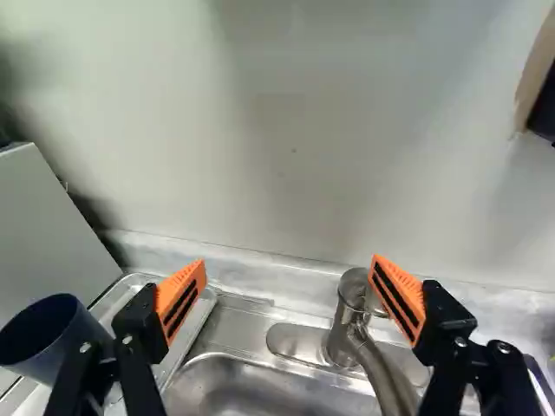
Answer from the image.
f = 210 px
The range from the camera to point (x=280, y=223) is 36.0 cm.
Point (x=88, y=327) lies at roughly 24.9 cm from the camera.
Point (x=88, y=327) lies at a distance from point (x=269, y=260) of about 26.4 cm.
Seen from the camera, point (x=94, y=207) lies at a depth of 46.2 cm.
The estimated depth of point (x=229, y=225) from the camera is 39.4 cm.
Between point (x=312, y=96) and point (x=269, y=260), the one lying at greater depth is point (x=269, y=260).
